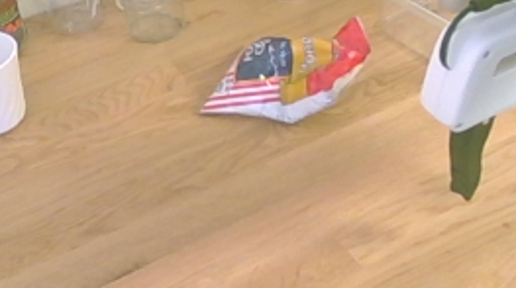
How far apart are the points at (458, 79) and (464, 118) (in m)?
0.034
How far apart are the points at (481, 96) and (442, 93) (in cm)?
2.7
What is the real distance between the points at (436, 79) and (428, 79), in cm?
0.8
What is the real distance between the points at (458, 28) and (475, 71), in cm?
3.2
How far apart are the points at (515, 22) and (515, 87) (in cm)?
5.7
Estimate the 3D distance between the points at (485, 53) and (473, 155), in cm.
11.0
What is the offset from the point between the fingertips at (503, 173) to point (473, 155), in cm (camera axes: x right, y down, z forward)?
-4.5, -2.1, -5.9
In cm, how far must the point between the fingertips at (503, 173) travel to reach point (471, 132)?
9.5
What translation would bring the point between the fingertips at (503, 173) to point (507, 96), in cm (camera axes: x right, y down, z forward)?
-3.4, -6.6, -9.7
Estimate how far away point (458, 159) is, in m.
0.594
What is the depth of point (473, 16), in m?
0.493
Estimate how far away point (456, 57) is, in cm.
50.1
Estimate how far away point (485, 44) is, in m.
0.490
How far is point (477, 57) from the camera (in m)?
0.493
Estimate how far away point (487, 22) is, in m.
0.498
